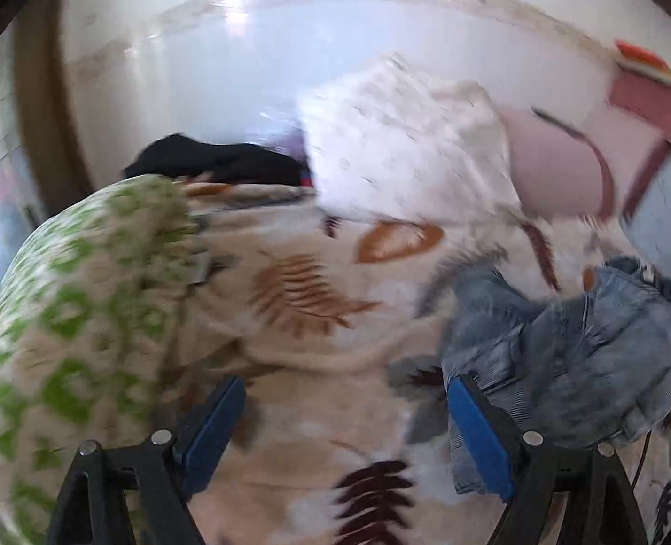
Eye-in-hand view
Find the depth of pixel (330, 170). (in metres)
I'd estimate 0.449 metres.
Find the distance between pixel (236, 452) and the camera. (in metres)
About 0.191 metres.
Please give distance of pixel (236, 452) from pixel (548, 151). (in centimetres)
Around 77.1 centimetres, point to point.
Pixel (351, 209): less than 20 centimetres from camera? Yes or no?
No
